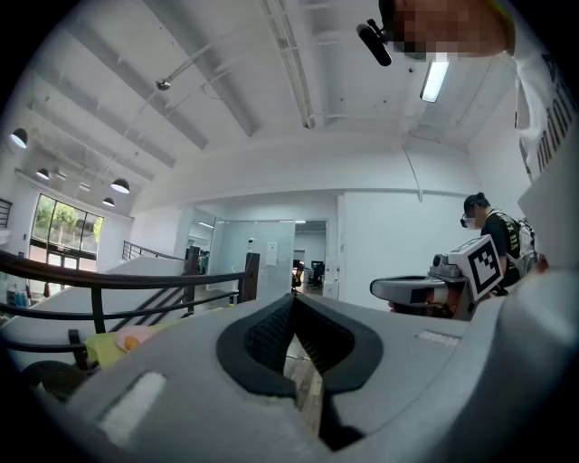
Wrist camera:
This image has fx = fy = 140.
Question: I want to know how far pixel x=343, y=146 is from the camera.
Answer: Approximately 187.7 cm.

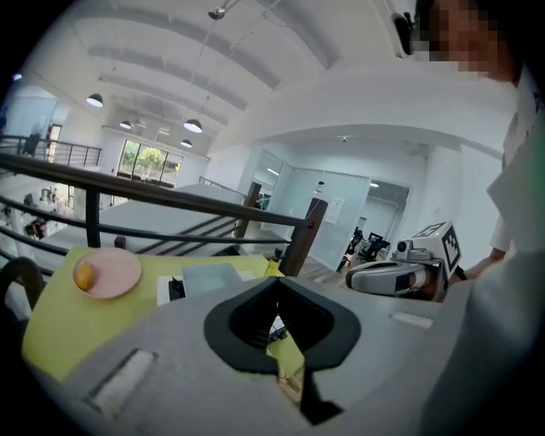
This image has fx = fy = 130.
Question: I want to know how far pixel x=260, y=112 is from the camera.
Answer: Approximately 267.6 cm.

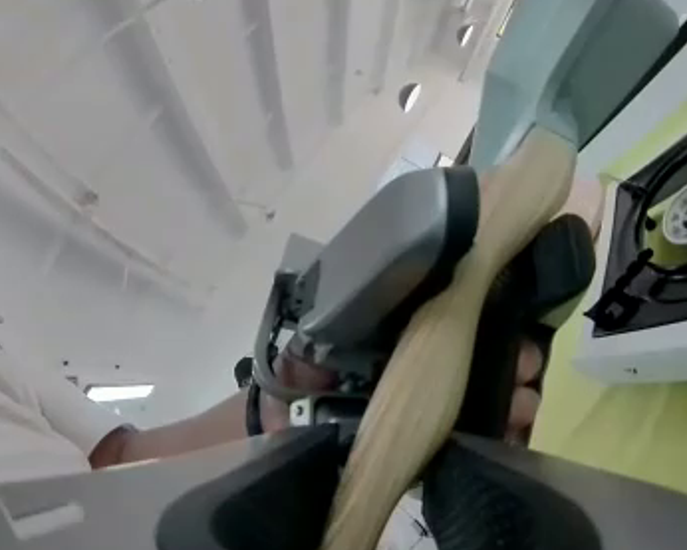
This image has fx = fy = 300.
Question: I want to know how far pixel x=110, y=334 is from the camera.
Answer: Approximately 323.7 cm.

